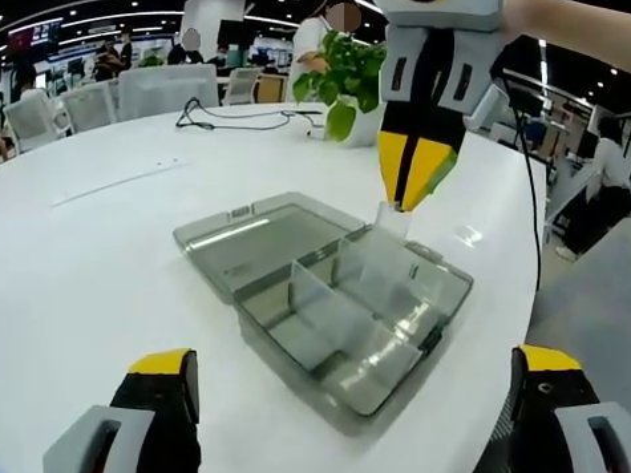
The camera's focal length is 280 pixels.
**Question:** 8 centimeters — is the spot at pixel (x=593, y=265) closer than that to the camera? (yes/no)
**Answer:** No

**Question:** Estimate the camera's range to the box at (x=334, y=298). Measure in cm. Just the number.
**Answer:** 18

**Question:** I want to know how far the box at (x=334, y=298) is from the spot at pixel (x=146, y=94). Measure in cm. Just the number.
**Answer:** 111

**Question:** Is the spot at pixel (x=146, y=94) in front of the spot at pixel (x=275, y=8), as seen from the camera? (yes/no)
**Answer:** Yes

